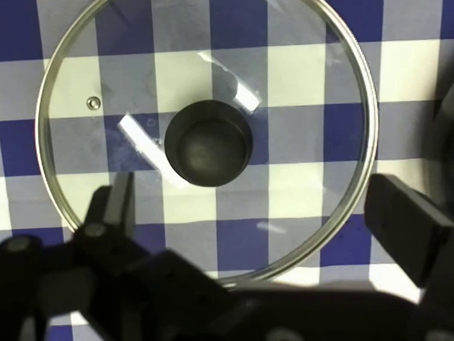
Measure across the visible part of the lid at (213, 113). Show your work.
True size ≈ 24.8 cm
Opposite edges: (52, 55), (370, 171)
Apparent size = √((370 − 52)² + (171 − 55)²) = 338 px
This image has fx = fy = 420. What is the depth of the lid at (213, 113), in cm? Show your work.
Depth = focal length × true size / apparent size = 420 × 24.8 / 338 = 30.8 cm
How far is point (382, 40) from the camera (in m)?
0.302
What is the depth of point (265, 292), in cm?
9.7
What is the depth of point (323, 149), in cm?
31.9
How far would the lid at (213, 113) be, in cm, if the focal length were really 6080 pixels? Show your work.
Depth = focal length × true size / apparent size = 6080 × 24.8 / 338 = 446.1 cm
